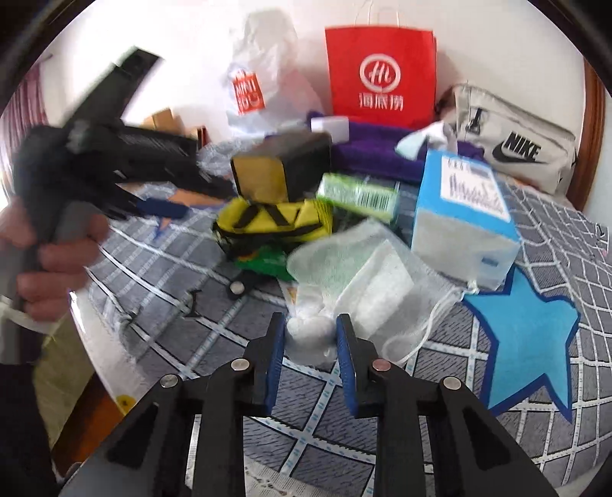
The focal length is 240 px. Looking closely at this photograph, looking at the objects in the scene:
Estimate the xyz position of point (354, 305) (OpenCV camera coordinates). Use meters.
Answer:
(0.024, 0.024, 0.124)

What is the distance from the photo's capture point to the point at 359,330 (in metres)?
0.124

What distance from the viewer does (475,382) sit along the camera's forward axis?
0.107 m

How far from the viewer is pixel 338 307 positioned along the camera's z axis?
0.123 m

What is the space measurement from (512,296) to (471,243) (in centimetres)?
6.8

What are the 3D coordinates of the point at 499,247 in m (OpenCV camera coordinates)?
(0.140, -0.010, 0.134)

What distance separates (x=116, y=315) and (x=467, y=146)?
0.589 m

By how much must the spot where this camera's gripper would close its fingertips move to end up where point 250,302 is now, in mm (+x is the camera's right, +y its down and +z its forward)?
(-47, -4, 42)

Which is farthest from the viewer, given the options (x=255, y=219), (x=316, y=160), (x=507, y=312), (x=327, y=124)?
(x=327, y=124)

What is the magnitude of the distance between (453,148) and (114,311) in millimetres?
530

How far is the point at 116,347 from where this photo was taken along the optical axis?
140mm

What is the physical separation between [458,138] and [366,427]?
0.523 meters

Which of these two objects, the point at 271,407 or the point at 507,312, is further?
the point at 507,312

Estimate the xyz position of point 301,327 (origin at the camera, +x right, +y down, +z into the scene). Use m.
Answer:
(-0.004, 0.033, 0.113)

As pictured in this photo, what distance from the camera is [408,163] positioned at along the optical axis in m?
0.275

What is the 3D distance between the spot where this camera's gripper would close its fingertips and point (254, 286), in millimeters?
70

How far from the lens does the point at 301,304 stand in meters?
0.127

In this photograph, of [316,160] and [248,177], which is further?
[316,160]

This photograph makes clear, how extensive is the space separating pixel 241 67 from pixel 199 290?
48.9 centimetres

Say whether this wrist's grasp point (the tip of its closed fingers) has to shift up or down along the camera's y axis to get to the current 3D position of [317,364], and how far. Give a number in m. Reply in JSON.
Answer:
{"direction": "down", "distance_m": 0.024}

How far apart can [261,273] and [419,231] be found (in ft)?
0.419

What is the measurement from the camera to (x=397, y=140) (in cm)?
42.1

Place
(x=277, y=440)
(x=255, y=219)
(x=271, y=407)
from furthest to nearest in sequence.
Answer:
(x=255, y=219) > (x=277, y=440) > (x=271, y=407)

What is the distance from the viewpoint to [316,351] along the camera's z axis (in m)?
0.116

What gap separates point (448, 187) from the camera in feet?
0.556

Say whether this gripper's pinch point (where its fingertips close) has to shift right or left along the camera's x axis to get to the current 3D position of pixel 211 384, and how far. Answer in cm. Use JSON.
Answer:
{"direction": "left", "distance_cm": 3.3}

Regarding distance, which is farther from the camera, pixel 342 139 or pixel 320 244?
pixel 342 139
